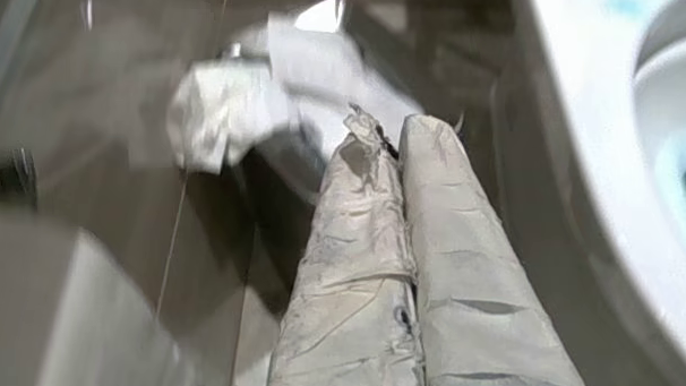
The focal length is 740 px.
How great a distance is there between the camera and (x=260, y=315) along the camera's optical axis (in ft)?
2.957

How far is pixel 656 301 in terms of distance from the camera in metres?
0.434

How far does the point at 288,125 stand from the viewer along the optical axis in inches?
26.51

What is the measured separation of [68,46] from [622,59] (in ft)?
1.240

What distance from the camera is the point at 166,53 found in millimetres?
601

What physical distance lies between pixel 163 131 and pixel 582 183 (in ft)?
1.074

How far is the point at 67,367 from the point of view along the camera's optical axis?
0.233m

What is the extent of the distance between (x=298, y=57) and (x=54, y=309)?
1.650 ft

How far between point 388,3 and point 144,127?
0.688 meters

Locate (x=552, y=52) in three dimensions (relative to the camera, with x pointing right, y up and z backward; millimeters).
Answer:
(154, 104, -546)

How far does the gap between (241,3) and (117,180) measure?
0.431m

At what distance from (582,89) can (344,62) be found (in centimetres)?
25.3

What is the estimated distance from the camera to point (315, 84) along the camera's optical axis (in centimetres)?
69.5

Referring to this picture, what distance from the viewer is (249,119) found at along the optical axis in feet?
2.199

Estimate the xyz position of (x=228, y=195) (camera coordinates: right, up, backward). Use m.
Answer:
(-0.126, -0.001, -0.813)

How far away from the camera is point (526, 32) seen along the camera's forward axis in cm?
58.4

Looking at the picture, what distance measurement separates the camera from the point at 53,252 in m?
0.237

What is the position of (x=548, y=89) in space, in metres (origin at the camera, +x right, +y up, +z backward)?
(0.149, 0.076, -0.541)
